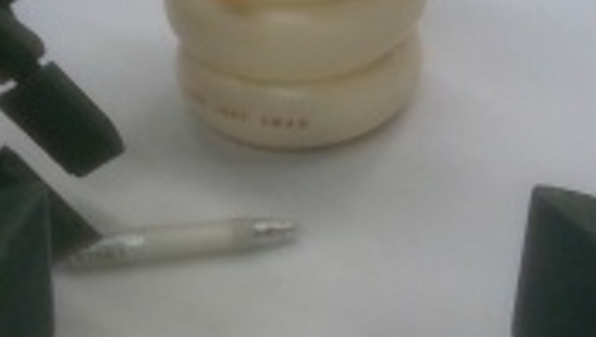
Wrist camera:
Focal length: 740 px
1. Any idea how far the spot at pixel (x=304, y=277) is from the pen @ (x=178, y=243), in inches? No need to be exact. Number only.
2
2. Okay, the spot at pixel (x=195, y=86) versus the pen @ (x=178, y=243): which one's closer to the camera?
pen @ (x=178, y=243)
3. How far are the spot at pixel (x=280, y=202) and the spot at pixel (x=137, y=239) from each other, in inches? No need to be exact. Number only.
2
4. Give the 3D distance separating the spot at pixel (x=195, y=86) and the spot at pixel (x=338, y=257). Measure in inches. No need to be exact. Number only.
4
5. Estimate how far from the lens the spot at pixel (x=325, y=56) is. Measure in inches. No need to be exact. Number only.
10
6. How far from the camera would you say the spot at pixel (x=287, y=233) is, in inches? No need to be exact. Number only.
10
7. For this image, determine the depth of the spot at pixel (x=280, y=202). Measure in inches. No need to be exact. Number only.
11
